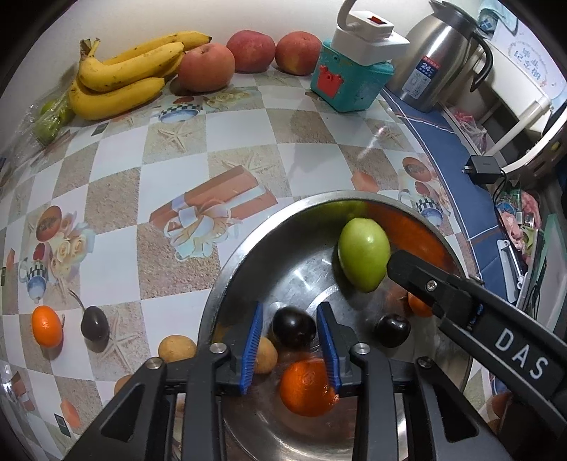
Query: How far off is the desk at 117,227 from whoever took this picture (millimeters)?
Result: ~143 mm
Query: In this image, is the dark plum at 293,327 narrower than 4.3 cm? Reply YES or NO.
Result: YES
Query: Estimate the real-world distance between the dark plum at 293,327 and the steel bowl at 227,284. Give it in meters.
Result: ~0.05 m
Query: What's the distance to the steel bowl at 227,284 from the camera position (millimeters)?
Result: ~119 mm
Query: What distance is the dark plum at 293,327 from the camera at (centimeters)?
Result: ~13 cm
